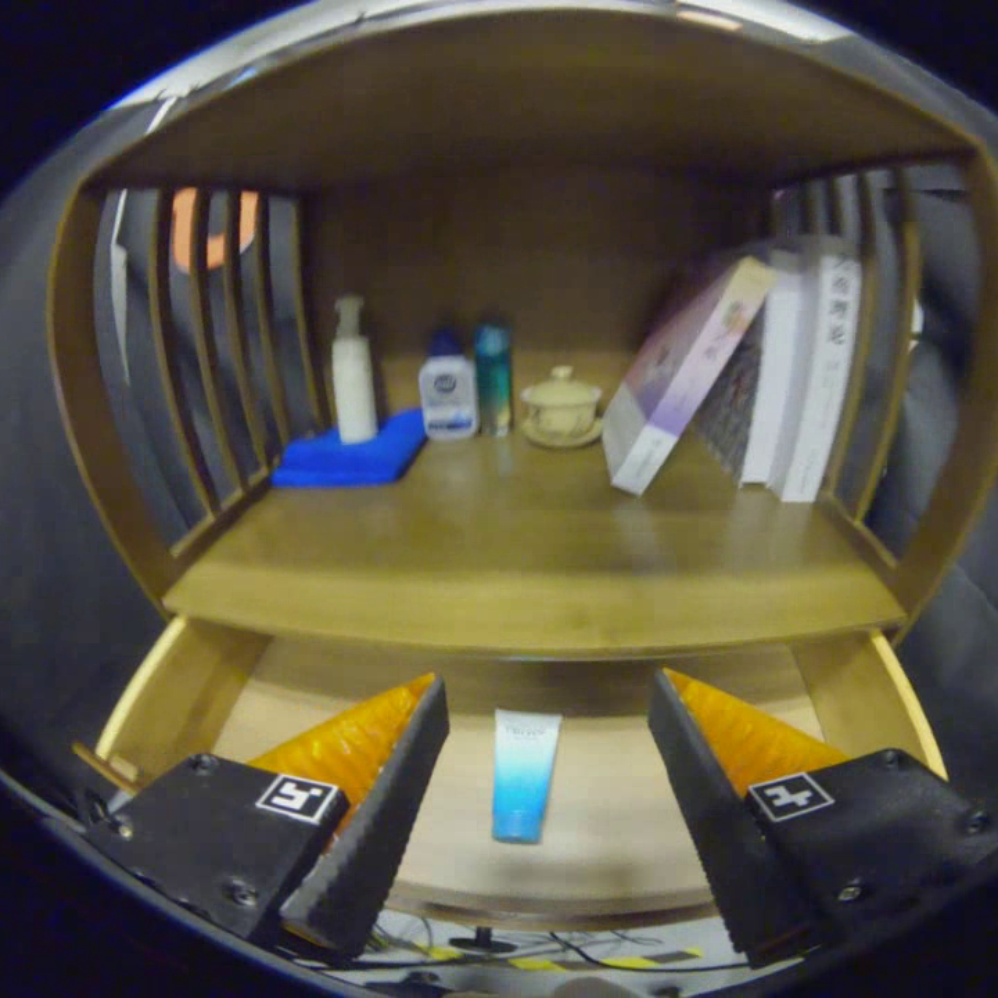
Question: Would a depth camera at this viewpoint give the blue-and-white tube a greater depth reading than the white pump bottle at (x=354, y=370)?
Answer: no

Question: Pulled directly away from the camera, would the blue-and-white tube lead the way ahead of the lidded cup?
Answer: no

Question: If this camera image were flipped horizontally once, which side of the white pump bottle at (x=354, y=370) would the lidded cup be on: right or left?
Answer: left

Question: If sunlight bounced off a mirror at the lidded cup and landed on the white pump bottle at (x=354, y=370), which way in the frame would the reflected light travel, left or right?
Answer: left

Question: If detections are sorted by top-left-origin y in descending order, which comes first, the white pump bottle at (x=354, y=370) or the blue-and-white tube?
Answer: the blue-and-white tube

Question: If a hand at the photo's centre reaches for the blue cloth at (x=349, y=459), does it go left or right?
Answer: left

